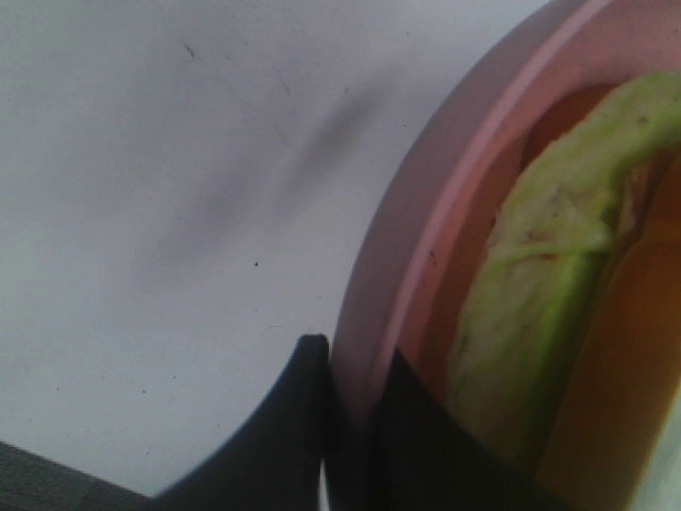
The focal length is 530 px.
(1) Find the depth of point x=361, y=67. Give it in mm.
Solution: Roughly 261 millimetres from the viewpoint.
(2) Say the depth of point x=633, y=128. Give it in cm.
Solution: I'd estimate 11.4 centimetres.
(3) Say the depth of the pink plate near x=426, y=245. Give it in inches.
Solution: Around 3.2 inches.
